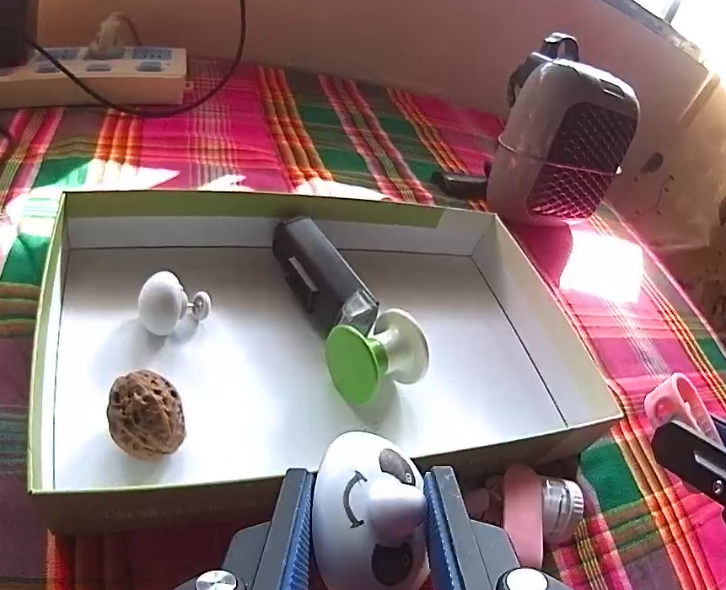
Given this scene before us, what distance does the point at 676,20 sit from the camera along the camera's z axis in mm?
537

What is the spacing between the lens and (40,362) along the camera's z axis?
0.151 meters

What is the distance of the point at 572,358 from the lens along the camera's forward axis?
0.809ft

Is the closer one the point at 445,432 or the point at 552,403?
the point at 445,432

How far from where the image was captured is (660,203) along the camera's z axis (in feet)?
2.308

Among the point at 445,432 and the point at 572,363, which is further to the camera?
the point at 572,363

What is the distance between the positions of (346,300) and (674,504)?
8.20 inches

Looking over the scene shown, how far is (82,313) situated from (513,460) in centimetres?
19.5

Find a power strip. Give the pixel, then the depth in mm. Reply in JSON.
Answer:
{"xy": [46, 73], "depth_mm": 316}

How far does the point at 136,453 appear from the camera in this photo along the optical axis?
0.516 ft

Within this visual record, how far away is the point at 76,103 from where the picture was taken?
0.334 m

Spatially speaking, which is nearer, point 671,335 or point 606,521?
point 606,521

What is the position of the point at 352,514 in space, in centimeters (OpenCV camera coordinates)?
(-0.2, 4.7, 10.5)

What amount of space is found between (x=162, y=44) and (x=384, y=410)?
421 mm

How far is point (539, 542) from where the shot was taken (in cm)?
16.9

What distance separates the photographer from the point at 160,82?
352 millimetres

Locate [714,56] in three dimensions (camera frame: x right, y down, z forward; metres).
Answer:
(0.515, -0.373, 0.583)

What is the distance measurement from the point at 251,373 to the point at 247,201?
0.086m
